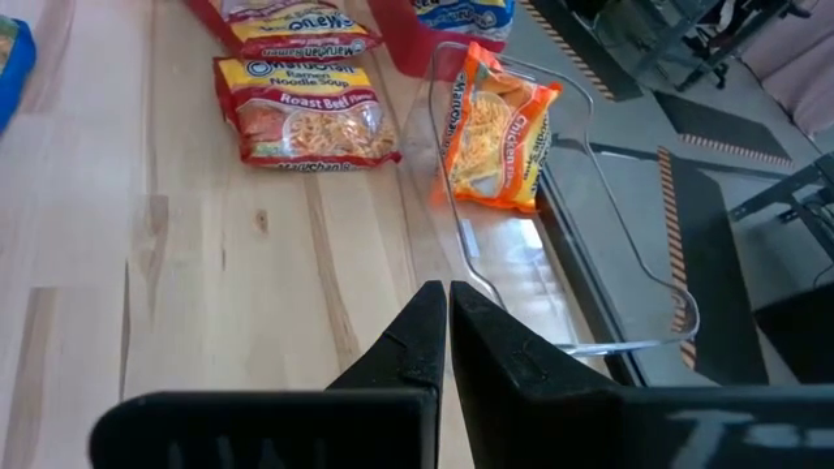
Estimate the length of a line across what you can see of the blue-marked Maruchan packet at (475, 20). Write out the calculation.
True size ~ 9.0 cm
Opposite edges: (421, 20), (511, 20)
Size in the image = 511 - 421 = 90 px
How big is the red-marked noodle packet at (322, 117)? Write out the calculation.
True size ~ 14.0 cm
Opposite edges: (223, 112), (389, 121)
Size in the image = sqrt((389 - 223)**2 + (121 - 112)**2) = 166 px
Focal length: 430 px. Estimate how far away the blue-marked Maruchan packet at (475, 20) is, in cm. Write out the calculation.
Depth = focal length * true size / size in the image = 430 * 9.0 / 90 = 43.0 cm
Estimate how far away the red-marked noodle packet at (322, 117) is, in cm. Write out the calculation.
Depth = focal length * true size / size in the image = 430 * 14.0 / 166 = 36.3 cm
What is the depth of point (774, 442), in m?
0.037
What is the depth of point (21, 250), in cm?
24.0
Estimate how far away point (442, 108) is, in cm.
40.2
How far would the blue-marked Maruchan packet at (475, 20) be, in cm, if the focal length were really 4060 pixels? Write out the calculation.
Depth = focal length * true size / size in the image = 4060 * 9.0 / 90 = 406.0 cm
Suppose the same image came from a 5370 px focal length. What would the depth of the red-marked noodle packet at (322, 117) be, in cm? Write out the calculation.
Depth = focal length * true size / size in the image = 5370 * 14.0 / 166 = 452.9 cm
